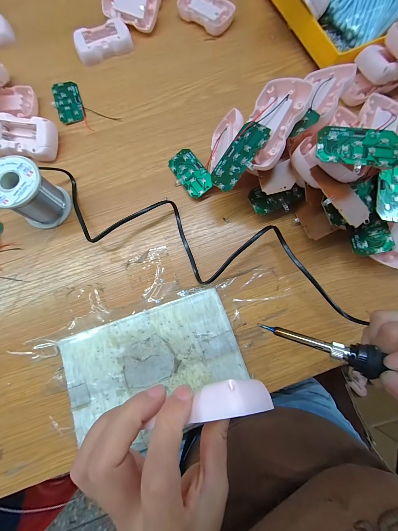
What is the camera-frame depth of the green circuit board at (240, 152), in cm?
23.6
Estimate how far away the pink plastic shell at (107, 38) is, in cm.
34.1
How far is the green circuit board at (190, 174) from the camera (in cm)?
29.4
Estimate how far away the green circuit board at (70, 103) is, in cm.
32.5
